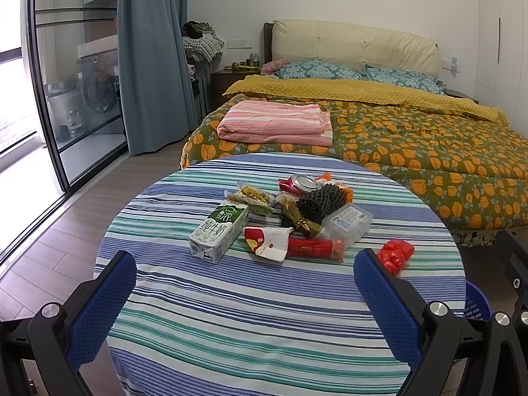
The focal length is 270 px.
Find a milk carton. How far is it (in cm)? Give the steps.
Location: (220, 232)
Edges: (206, 219), (234, 241)
Apparent size = sqrt((234 - 206)^2 + (241 - 219)^2) = 36 px
Physical size ≈ 5.9 cm
Depth = focal length * physical size / apparent size = 270 * 5.9 / 36 = 44.2 cm
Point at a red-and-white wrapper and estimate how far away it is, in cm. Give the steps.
Location: (269, 242)
Edges: (247, 243), (288, 245)
Apparent size = sqrt((288 - 247)^2 + (245 - 243)^2) = 41 px
Physical size ≈ 6.5 cm
Depth = focal length * physical size / apparent size = 270 * 6.5 / 41 = 42.8 cm
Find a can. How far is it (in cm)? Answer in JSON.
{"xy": [303, 183], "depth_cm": 50.4}
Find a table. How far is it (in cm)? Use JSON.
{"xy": [272, 325], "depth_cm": 29.8}
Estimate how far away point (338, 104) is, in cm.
116.0
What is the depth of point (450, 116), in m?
1.147
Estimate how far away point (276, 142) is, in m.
0.780
